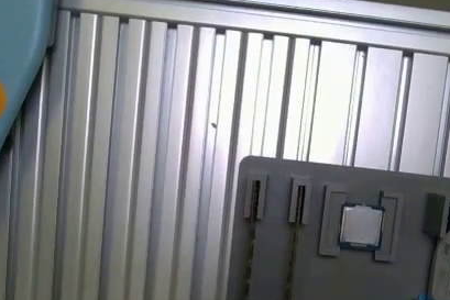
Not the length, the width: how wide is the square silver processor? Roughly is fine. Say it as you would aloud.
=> Three centimetres
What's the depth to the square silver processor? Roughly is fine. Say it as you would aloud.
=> Thirty-six centimetres
